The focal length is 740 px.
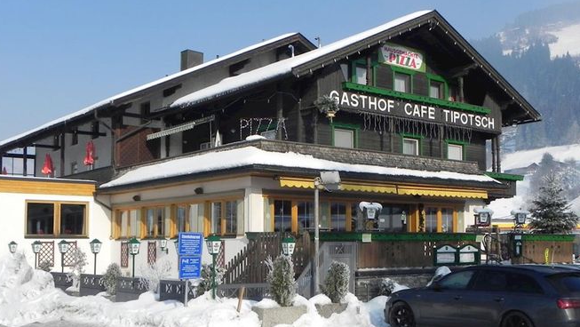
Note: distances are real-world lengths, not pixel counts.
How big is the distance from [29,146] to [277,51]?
1478 cm

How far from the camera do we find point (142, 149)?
3250 cm

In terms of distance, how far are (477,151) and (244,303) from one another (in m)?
20.2

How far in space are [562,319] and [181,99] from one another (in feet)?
72.8

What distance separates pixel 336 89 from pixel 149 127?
966 cm

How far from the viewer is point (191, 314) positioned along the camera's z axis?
16.1 meters

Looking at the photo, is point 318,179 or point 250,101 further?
point 250,101

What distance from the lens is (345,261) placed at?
18.8 meters

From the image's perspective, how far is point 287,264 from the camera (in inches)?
641

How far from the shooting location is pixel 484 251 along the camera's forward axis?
83.4 feet

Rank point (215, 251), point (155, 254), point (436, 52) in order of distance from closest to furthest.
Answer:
point (215, 251)
point (155, 254)
point (436, 52)

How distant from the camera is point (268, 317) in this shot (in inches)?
615

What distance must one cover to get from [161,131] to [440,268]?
52.3 feet

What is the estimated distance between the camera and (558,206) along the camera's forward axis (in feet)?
126

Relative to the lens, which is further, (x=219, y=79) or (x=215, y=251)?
(x=219, y=79)

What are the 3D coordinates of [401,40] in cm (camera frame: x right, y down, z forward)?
(472, -523, 3137)

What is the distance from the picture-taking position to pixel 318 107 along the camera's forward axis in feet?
87.9

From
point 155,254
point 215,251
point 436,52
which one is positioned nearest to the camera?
point 215,251

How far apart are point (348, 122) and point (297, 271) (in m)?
11.3

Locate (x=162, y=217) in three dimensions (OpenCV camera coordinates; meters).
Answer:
(-4.66, 1.96, 26.91)

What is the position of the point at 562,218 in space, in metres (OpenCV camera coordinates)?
(14.07, 2.82, 38.09)

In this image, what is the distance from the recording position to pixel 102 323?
17.5m

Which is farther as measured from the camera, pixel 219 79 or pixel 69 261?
pixel 219 79
